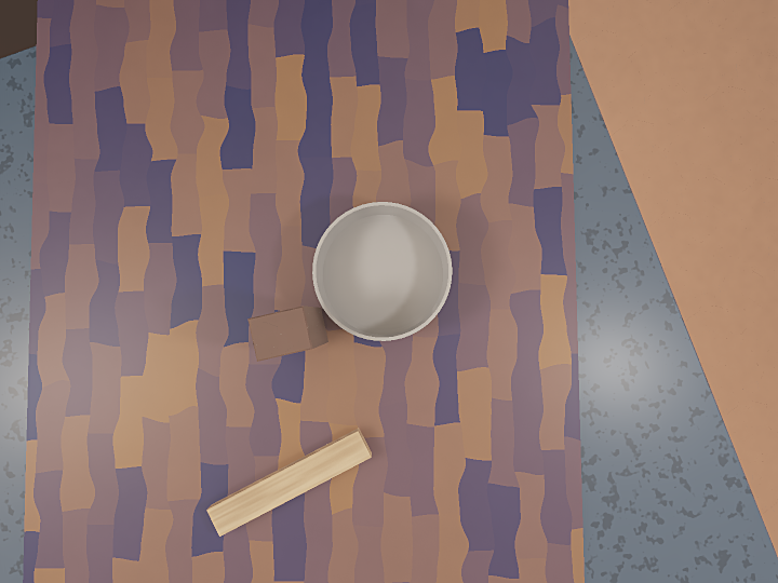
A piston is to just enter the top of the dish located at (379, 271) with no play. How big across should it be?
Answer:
Approx. 8.9cm
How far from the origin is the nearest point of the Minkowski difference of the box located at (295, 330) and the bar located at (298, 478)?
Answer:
Approx. 6.6cm
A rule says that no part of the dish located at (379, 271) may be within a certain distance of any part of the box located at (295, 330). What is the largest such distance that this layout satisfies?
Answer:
Approx. 0.5cm
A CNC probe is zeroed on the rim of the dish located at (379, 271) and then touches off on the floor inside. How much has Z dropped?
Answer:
Approx. 2.7cm
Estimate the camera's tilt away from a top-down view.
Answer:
Approx. 3°
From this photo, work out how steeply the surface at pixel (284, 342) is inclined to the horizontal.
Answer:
Approx. 0°
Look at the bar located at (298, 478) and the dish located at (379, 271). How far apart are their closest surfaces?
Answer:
Approx. 6.7cm
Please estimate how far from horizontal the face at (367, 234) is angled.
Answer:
Approx. 0°
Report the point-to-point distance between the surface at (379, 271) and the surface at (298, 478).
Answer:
Approx. 15.7cm
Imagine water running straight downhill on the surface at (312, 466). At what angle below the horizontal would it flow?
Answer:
Approx. 0°
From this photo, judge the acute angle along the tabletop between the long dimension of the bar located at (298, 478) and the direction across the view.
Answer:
Approx. 27°
